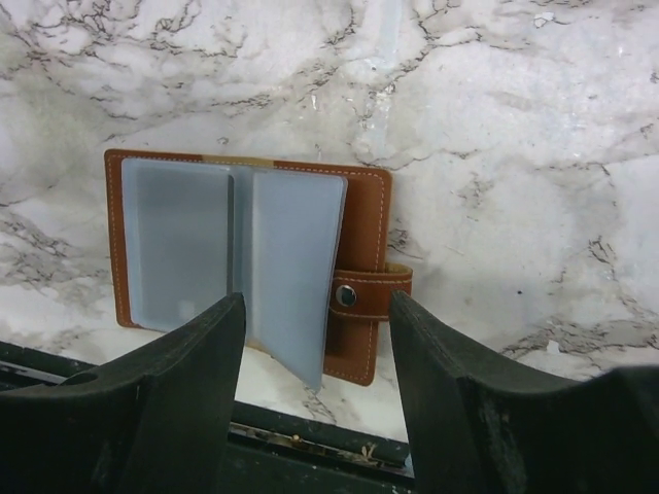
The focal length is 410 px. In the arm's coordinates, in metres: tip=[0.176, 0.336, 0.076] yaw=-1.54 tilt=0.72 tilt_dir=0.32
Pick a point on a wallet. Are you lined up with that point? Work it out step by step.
Wallet: at (289, 234)
Where the gripper would land, going straight down: (335, 280)
Error right in the picture ≈ -0.024 m
Error up in the picture ≈ 0.019 m
Picture right, in the arm's axes = (cos(yaw), sin(yaw)) = (cos(-1.54), sin(-1.54)) = (0.031, -1.000)
Picture up, in the arm's axes = (-sin(yaw), cos(yaw)) = (1.000, 0.031)
Move = error right × picture right + error up × picture up = -0.024 × (0.031, -1.000) + 0.019 × (1.000, 0.031) = (0.018, 0.025) m
Goal = tip + move = (0.176, 0.336) + (0.018, 0.025) = (0.194, 0.361) m
Distance to move = √(0.018² + 0.025²) = 0.031 m
Lined up (within 0.02 m)? 0.031 ≥ 0.02, so no
